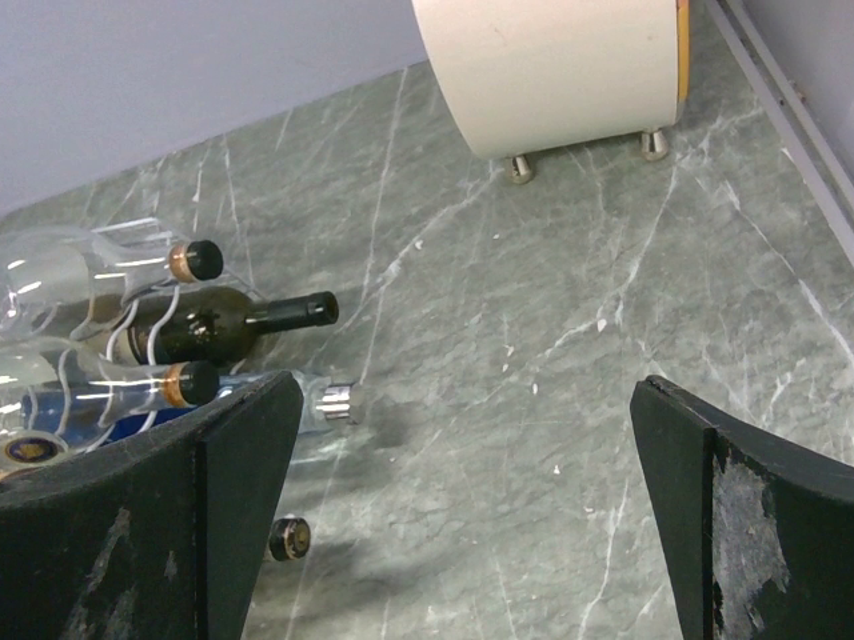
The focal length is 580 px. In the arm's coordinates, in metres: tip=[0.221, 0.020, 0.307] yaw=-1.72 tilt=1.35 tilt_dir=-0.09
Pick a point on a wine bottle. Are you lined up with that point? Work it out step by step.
Wine bottle: pixel (46, 280)
Spot straight below the gripper: (587, 530)
Gap right in the picture ~ -0.368 m
Gap up in the picture ~ 0.165 m
Picture right, in the arm's axes = (cos(yaw), sin(yaw)) = (cos(-1.72), sin(-1.72)) = (-0.149, -0.989)
Picture up, in the arm's axes = (-sin(yaw), cos(yaw)) = (0.989, -0.149)
Move = gap right * picture right + gap up * picture up = -0.368 * (-0.149, -0.989) + 0.165 * (0.989, -0.149) = (0.218, 0.339) m
New position = tip + move = (0.221, 0.020) + (0.218, 0.339) = (0.439, 0.359) m
Length of the move = sqrt(0.218**2 + 0.339**2) = 0.403 m
Lined up (within 0.02 m)? 0.403 >= 0.02, so no
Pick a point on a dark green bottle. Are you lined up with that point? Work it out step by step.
Dark green bottle: pixel (219, 323)
Spot straight below the gripper: (587, 530)
Gap right in the picture ~ -0.298 m
Gap up in the picture ~ 0.171 m
Picture right, in the arm's axes = (cos(yaw), sin(yaw)) = (cos(-1.72), sin(-1.72)) = (-0.149, -0.989)
Picture up, in the arm's axes = (-sin(yaw), cos(yaw)) = (0.989, -0.149)
Move = gap right * picture right + gap up * picture up = -0.298 * (-0.149, -0.989) + 0.171 * (0.989, -0.149) = (0.214, 0.269) m
New position = tip + move = (0.221, 0.020) + (0.214, 0.269) = (0.435, 0.289) m
Length of the move = sqrt(0.214**2 + 0.269**2) = 0.344 m
Lined up (within 0.02 m)? 0.344 >= 0.02, so no
